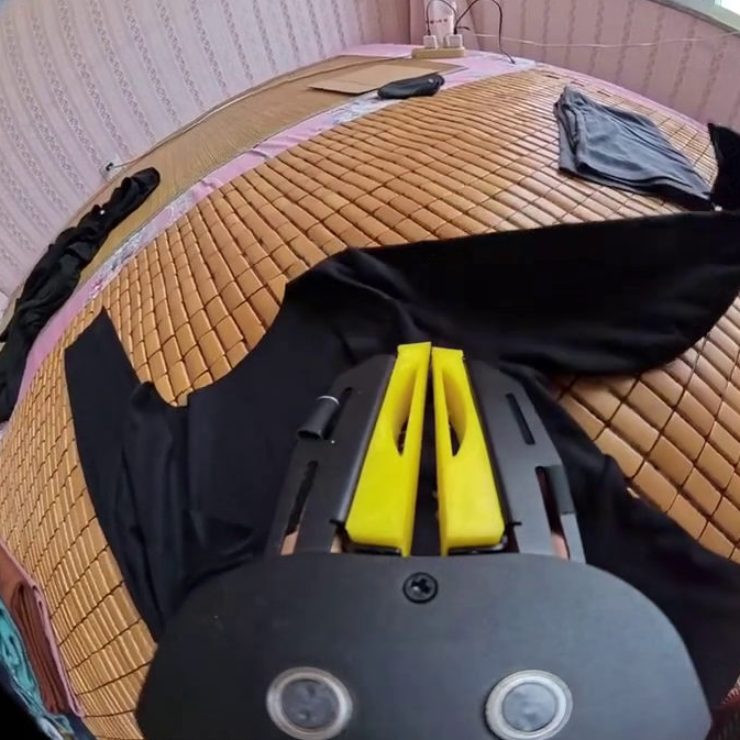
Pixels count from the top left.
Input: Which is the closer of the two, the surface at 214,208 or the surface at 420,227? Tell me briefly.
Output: The surface at 420,227 is closer to the camera.
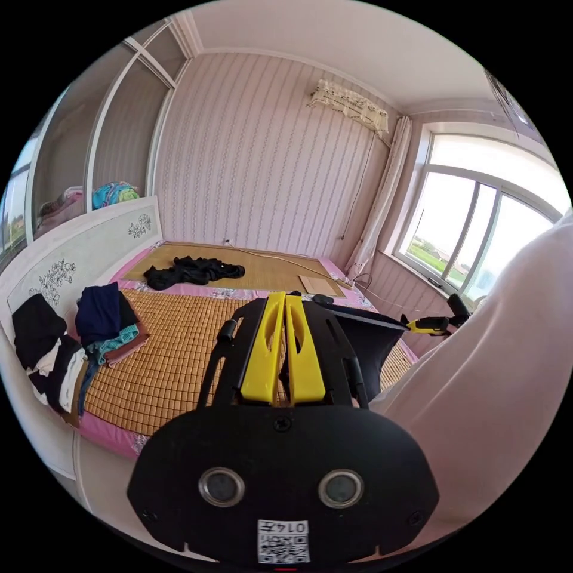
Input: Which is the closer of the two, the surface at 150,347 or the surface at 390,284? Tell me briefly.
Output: The surface at 150,347 is closer to the camera.
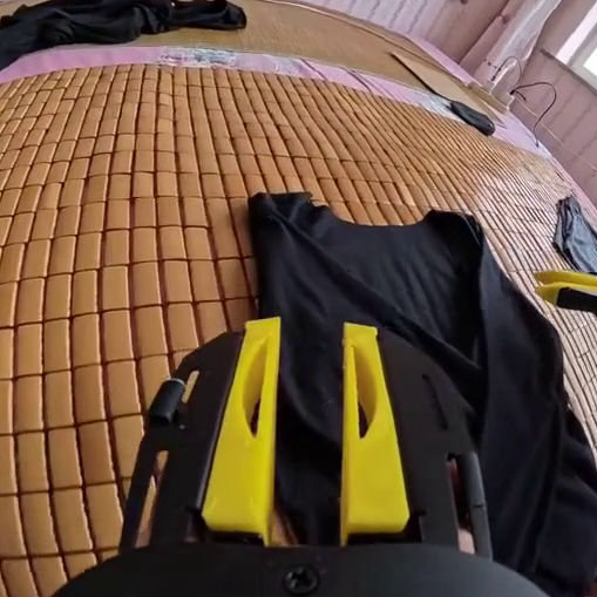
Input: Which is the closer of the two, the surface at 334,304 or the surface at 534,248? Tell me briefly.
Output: The surface at 334,304 is closer to the camera.
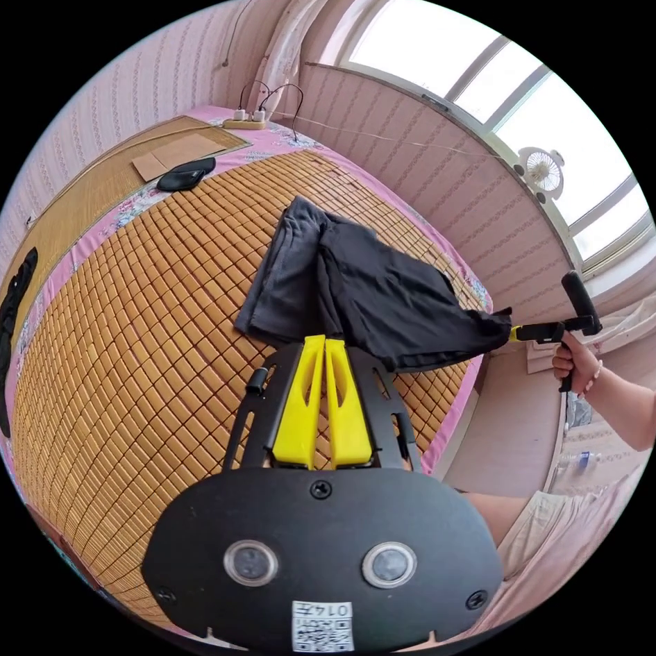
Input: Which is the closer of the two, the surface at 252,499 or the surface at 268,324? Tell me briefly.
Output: The surface at 252,499 is closer to the camera.
